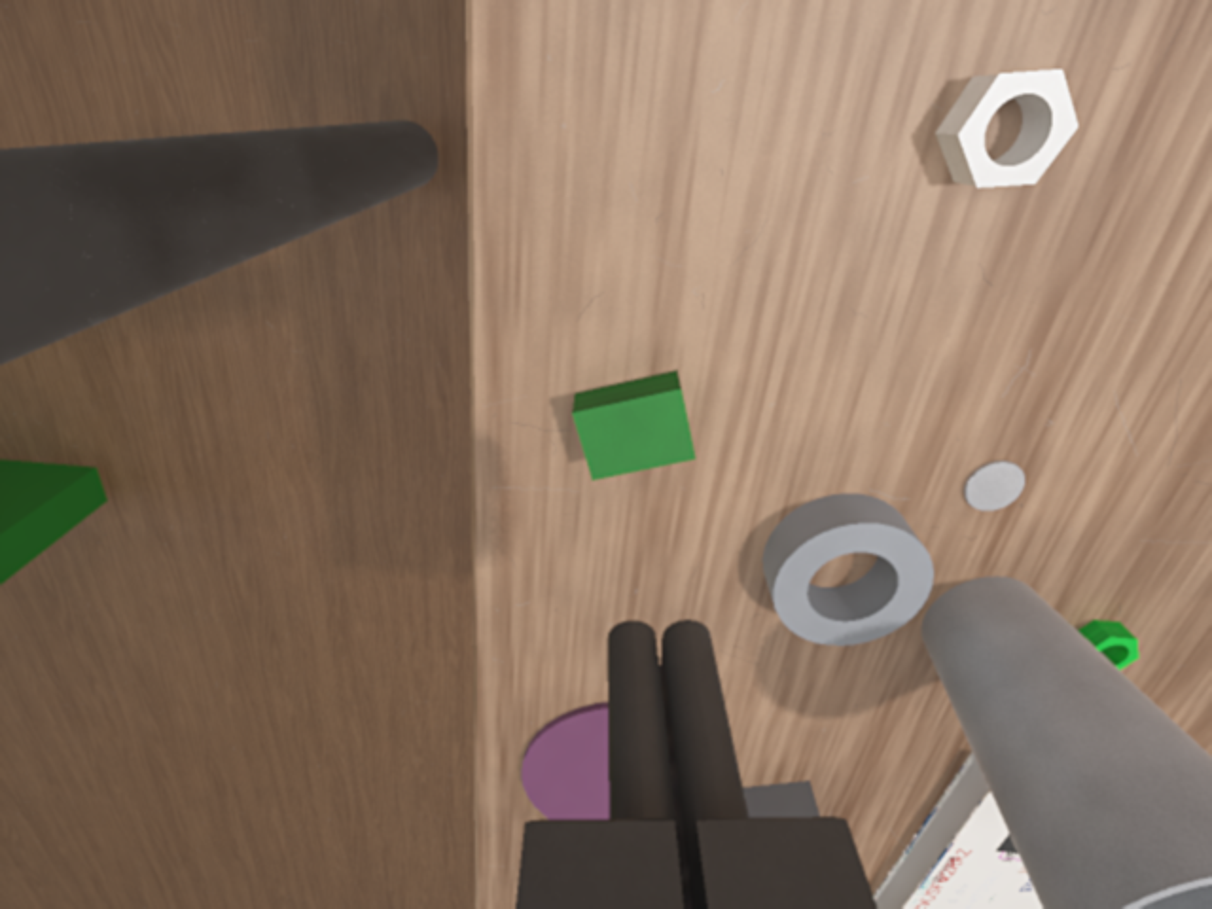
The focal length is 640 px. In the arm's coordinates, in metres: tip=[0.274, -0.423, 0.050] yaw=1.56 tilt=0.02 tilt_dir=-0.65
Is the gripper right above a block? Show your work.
Block: pixel (633, 425)
Going straight down, the gripper lands at: (640, 450)
Offset right in the picture: about -0.002 m
Offset up in the picture: about 0.009 m
Picture right, in the arm's axes = (cos(yaw), sin(yaw)) = (cos(1.56), sin(1.56)) = (0.011, 1.000)
Picture up, in the arm's axes = (-sin(yaw), cos(yaw)) = (-1.000, 0.011)
Move = offset right * picture right + offset up * picture up = -0.002 * (0.011, 1.000) + 0.009 * (-1.000, 0.011) = (-0.009, -0.002) m
Goal = tip + move = (0.274, -0.423) + (-0.009, -0.002) = (0.265, -0.425) m
Distance to move = sqrt((-0.009)^2 + (-0.002)^2) = 0.009 m
Lined up (within 0.02 m)? 0.009 < 0.02, so yes
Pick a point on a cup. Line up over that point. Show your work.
Cup: pixel (1074, 754)
Going straight down, the gripper lands at: (640, 450)
Offset right in the picture: about 0.122 m
Offset up in the picture: about -0.065 m
Picture right, in the arm's axes = (cos(yaw), sin(yaw)) = (cos(1.56), sin(1.56)) = (0.011, 1.000)
Picture up, in the arm's axes = (-sin(yaw), cos(yaw)) = (-1.000, 0.011)
Move = offset right * picture right + offset up * picture up = 0.122 * (0.011, 1.000) + (-0.065) * (-1.000, 0.011) = (0.066, 0.121) m
Goal = tip + move = (0.274, -0.423) + (0.066, 0.121) = (0.340, -0.302) m
Distance to move = sqrt(0.066^2 + 0.121^2) = 0.138 m
Already lined up (within 0.02 m)? 0.138 >= 0.02, so no
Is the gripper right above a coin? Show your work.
Coin: pixel (993, 485)
Going straight down, the gripper lands at: (640, 450)
Offset right in the picture: about 0.126 m
Offset up in the picture: about -0.022 m
Picture right, in the arm's axes = (cos(yaw), sin(yaw)) = (cos(1.56), sin(1.56)) = (0.011, 1.000)
Picture up, in the arm's axes = (-sin(yaw), cos(yaw)) = (-1.000, 0.011)
Move = offset right * picture right + offset up * picture up = 0.126 * (0.011, 1.000) + (-0.022) * (-1.000, 0.011) = (0.023, 0.126) m
Goal = tip + move = (0.274, -0.423) + (0.023, 0.126) = (0.297, -0.297) m
Distance to move = sqrt(0.023^2 + 0.126^2) = 0.128 m
Lined up (within 0.02 m)? 0.128 >= 0.02, so no
